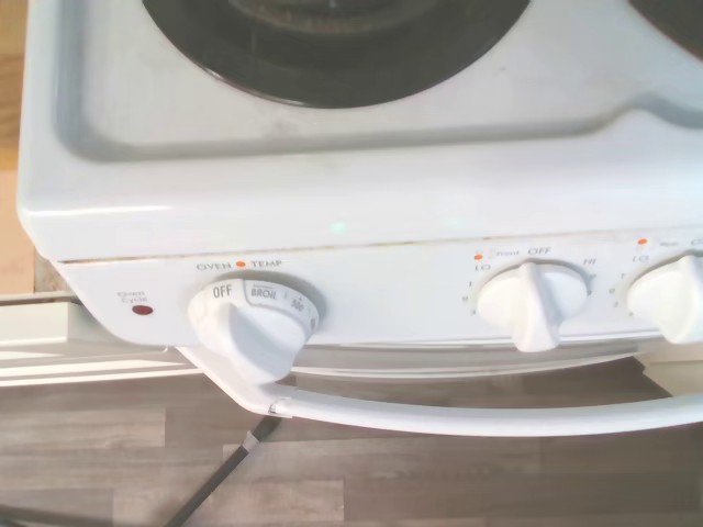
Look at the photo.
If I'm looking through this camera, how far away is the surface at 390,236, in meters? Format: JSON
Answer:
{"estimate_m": 0.278}
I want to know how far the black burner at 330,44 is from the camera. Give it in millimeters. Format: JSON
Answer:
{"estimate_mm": 273}
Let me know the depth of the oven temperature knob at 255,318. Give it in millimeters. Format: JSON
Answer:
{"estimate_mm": 291}
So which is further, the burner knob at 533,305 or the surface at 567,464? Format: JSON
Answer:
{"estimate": "surface at 567,464"}
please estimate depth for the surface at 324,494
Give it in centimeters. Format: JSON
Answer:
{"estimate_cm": 114.8}
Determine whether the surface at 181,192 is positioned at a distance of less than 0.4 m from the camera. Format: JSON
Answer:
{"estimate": true}
